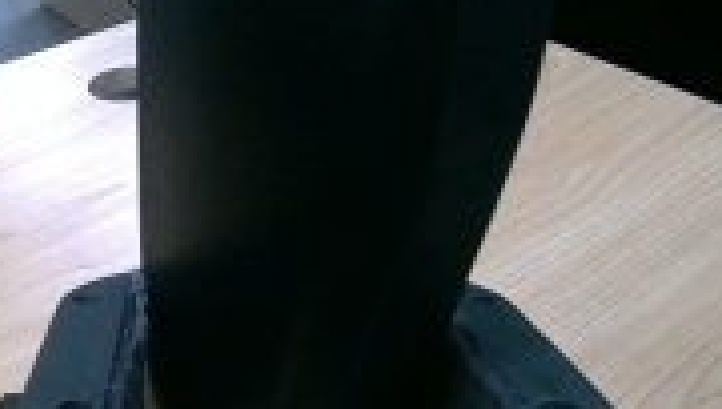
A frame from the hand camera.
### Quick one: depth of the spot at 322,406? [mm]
I'd estimate 82 millimetres.

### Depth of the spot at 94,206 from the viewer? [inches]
Approximately 18 inches.

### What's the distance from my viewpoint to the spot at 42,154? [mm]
490 millimetres.

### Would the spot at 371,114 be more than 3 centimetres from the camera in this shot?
yes

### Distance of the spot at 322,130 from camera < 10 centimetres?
yes

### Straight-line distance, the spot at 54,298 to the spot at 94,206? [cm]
About 8 centimetres.

